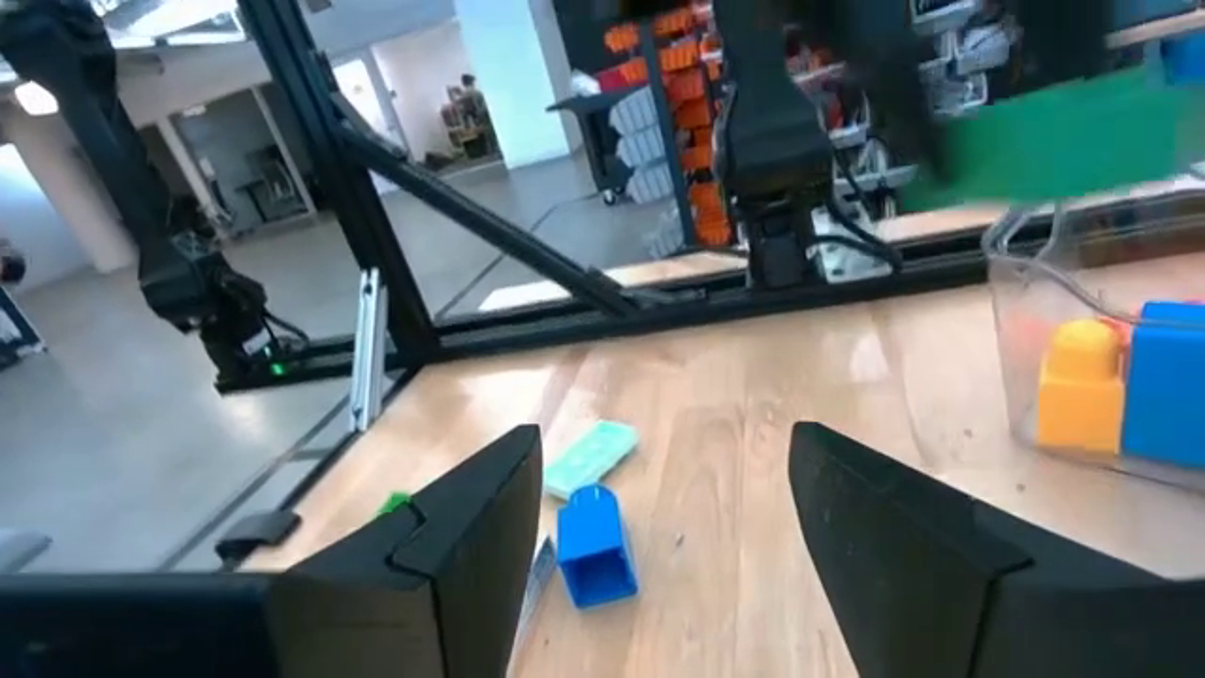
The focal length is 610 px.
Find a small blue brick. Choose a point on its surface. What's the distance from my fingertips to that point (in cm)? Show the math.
Where the fingertips would meet: at (665, 444), depth ~ 10.9 cm
Small blue brick: at (592, 535), depth ~ 28.5 cm
Ahead = object depth - fingertip depth = 28.5 - 10.9 = 17.6 cm
Right of the fingertips ~ -1.7 cm
Down from the fingertips ~ 7.3 cm
Straight-line distance = sqrt(ahead**2 + right**2 + down**2) = sqrt(17.6**2 + (-1.7)**2 + 7.3**2) = 19.1 cm
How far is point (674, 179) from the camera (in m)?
2.409
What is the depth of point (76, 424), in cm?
321.3
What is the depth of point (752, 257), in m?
0.506
